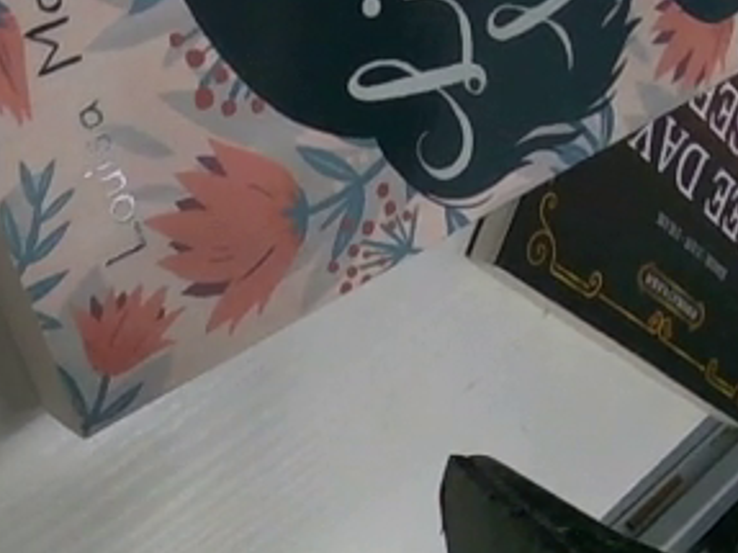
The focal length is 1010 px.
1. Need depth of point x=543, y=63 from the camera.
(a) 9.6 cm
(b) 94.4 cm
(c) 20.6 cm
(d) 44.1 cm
c
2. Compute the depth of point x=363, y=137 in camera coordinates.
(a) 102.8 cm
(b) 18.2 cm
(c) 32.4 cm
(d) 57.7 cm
b
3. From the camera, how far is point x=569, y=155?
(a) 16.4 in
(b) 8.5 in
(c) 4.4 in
b
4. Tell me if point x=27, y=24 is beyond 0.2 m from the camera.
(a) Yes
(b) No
b
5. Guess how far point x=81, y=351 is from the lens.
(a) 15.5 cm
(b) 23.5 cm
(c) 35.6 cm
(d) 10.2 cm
a
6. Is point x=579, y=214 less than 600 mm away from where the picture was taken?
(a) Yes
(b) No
a
